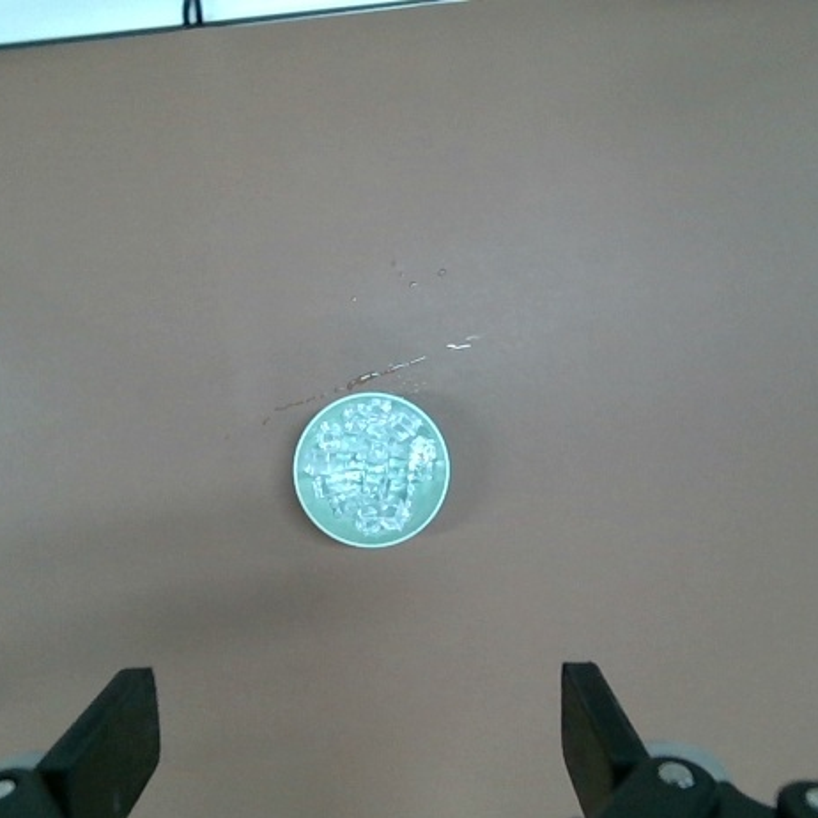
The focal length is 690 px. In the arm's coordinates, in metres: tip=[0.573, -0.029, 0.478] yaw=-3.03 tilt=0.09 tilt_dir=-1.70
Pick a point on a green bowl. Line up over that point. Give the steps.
Green bowl: at (424, 500)
Spot straight below the gripper: (378, 478)
Offset right in the image ≈ 0.040 m
Offset up in the image ≈ -0.019 m
Image right, in the arm's axes = (cos(yaw), sin(yaw)) = (cos(-3.03), sin(-3.03)) = (-0.994, -0.111)
Image up, in the arm's axes = (-sin(yaw), cos(yaw)) = (0.111, -0.994)
Move = offset right × image right + offset up × image up = 0.040 × (-0.994, -0.111) + (-0.019) × (0.111, -0.994) = (-0.042, 0.014) m
New position = tip + move = (0.573, -0.029) + (-0.042, 0.014) = (0.531, -0.015) m
Distance to move = √((-0.042)² + 0.014²) = 0.044 m
Lined up before the move (within 0.02 m)? 0.044 ≥ 0.02, so no
